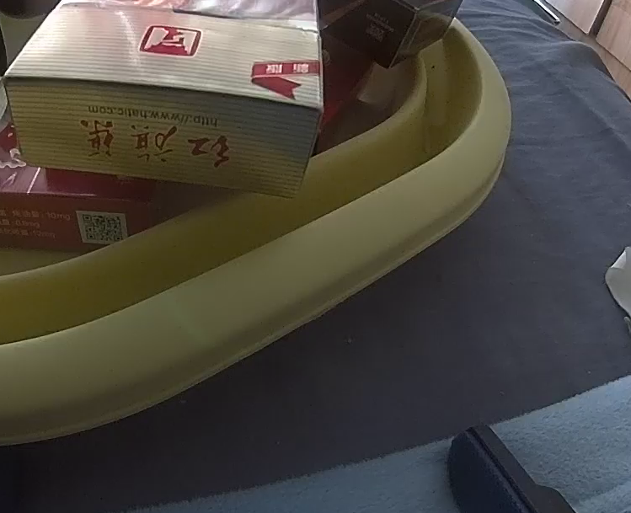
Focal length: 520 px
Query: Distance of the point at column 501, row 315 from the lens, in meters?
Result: The point at column 501, row 315 sits about 0.159 m away.
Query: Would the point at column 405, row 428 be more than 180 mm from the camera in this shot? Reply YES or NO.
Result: NO
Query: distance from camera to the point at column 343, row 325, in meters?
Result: Somewhere near 0.152 m.
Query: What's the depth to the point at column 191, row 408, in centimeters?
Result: Approximately 12.9 cm.
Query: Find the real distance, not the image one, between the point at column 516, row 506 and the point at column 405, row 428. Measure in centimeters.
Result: Around 4.6 cm.
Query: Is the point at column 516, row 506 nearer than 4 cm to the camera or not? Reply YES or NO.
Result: NO
